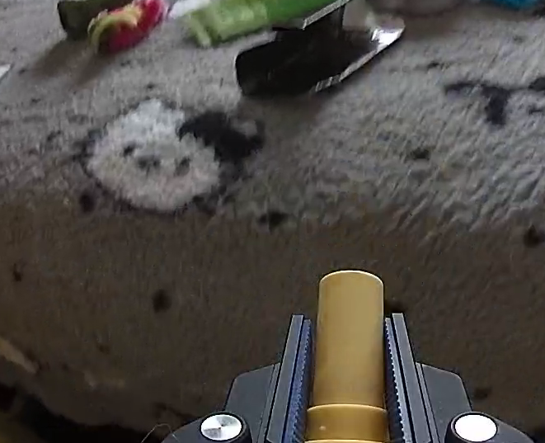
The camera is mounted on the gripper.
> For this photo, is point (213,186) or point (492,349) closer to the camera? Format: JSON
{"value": "point (492,349)"}
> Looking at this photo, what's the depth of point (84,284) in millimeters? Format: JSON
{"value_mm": 252}
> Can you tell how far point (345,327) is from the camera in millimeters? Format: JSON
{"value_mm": 115}
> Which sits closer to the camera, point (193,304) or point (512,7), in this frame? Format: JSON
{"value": "point (193,304)"}
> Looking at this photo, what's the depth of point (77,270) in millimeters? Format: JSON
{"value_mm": 252}
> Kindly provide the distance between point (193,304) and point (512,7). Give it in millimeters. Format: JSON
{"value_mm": 289}
